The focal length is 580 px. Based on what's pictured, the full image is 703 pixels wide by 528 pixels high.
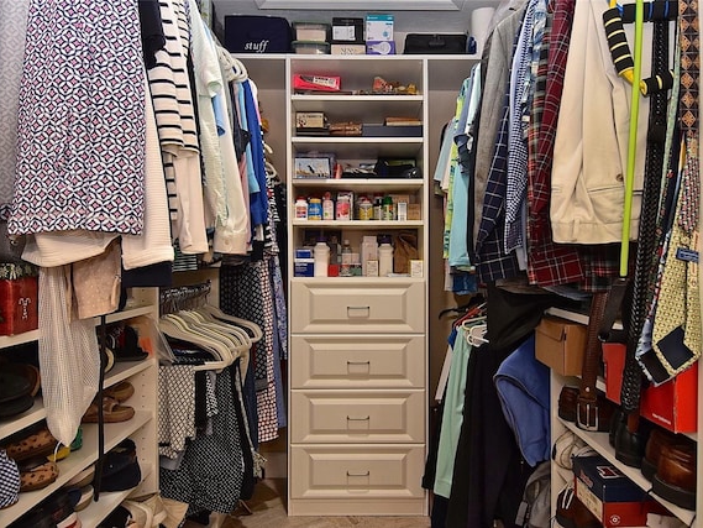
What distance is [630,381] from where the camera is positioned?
1.07m

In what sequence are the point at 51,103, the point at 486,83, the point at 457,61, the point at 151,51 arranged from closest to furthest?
1. the point at 51,103
2. the point at 151,51
3. the point at 486,83
4. the point at 457,61

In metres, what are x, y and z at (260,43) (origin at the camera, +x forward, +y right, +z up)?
(2.48, -0.39, 0.93)

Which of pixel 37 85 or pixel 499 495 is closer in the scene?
pixel 37 85

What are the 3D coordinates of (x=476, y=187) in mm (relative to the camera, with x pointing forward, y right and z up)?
(1572, 335, 206)

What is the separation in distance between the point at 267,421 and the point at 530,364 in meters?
1.07

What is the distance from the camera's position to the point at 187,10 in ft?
4.68

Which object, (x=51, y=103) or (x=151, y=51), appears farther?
(x=151, y=51)

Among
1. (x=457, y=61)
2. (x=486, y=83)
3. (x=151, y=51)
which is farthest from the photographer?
(x=457, y=61)

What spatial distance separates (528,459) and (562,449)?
6.0 inches

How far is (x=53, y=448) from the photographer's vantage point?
122cm

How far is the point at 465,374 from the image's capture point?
6.48 feet

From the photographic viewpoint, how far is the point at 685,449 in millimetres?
1020

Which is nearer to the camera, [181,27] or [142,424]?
[181,27]

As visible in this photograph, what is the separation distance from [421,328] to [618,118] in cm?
144

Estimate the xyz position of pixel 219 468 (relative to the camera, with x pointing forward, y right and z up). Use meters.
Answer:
(1.78, -0.40, -0.62)

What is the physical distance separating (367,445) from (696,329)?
5.60ft

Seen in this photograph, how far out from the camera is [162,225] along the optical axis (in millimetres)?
1070

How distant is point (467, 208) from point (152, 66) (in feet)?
3.32

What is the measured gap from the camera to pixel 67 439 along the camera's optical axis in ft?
3.63

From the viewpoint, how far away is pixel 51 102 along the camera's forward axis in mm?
997

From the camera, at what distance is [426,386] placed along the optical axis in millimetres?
2460

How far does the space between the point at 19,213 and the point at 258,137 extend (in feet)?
3.56
